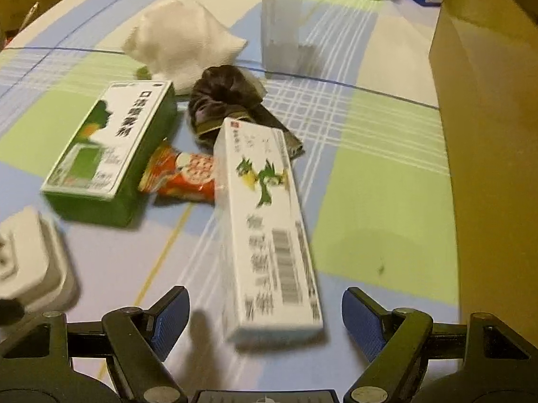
Is less or more of the large open cardboard box at (526,118) found on the photo's left half than on its right half?
Answer:
Less.
Swinging the camera left or right would put the white cloth at (181,38) farther from the centre of view. Which is it?
Answer:
Right.
If detections are sorted by top-left-origin y in ascending order, which comes first, the red snack packet at (183,175) or the dark scrunchie?
Answer:
The dark scrunchie.
